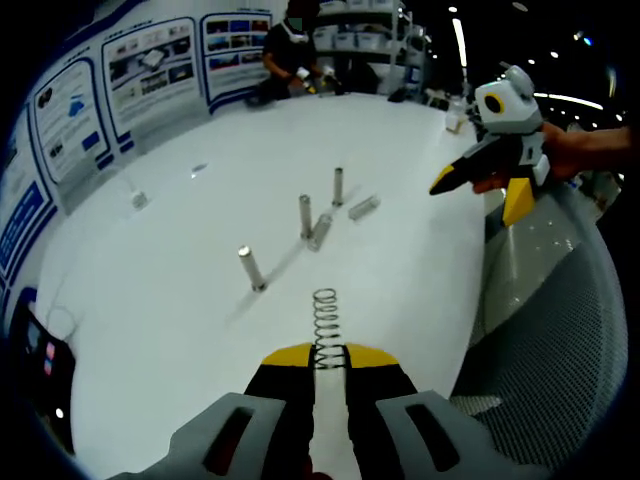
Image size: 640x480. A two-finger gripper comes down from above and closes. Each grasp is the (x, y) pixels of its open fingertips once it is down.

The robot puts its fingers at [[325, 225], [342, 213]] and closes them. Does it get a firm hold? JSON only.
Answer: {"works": false, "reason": "finger_hits_object"}

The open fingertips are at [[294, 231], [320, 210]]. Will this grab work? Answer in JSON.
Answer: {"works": true}

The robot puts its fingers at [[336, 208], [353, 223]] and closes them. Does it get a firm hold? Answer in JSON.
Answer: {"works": false, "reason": "slips"}

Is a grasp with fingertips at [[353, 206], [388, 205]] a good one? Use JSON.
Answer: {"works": false, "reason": "slips"}

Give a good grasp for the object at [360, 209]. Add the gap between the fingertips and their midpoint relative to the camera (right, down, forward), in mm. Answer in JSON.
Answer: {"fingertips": [[359, 196], [383, 216]], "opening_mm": 55, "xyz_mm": [70, -58, 305]}

